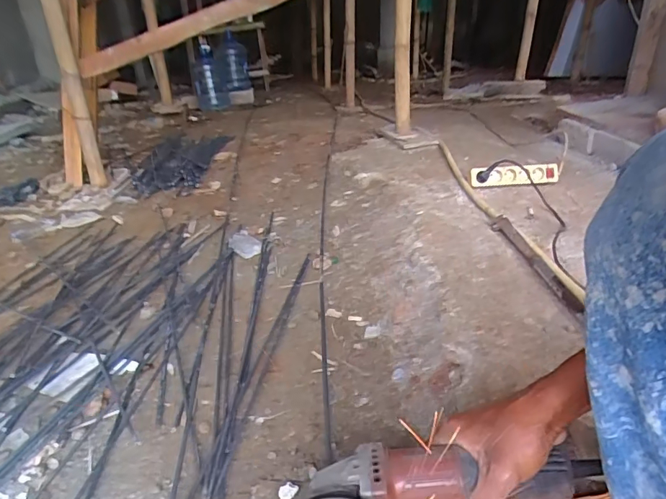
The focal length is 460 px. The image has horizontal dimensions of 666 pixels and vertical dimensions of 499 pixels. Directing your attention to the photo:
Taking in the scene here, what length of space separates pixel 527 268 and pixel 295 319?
0.493 meters

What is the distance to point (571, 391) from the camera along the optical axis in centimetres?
41.3

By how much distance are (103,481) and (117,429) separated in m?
0.070

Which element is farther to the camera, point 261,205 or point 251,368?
point 261,205

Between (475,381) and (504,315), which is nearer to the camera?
(475,381)

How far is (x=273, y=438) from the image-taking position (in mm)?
709

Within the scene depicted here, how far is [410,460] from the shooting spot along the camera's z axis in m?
0.440

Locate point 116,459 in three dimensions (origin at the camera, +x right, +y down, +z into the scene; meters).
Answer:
(-0.317, 0.307, 0.680)

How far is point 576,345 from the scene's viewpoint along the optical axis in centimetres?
75.3

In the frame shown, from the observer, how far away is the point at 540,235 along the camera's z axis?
3.669 ft

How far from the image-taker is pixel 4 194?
65.14 inches

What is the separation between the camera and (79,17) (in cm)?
147.9

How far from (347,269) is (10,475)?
2.389 feet

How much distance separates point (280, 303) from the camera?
1.045m

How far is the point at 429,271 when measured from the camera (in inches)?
37.33

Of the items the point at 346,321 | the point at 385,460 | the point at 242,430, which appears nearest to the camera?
the point at 385,460

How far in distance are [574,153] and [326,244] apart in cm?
102.1

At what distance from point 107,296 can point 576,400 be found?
3.294 ft

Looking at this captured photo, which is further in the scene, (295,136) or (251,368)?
(295,136)

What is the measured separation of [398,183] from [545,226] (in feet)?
1.526

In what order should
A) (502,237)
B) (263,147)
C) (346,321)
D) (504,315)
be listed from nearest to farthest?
(504,315) < (346,321) < (502,237) < (263,147)

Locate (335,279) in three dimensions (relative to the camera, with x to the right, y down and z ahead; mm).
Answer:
(6, 70, 1083)

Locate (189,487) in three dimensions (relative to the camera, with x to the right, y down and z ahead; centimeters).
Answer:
(-19.6, 32.7, 63.7)
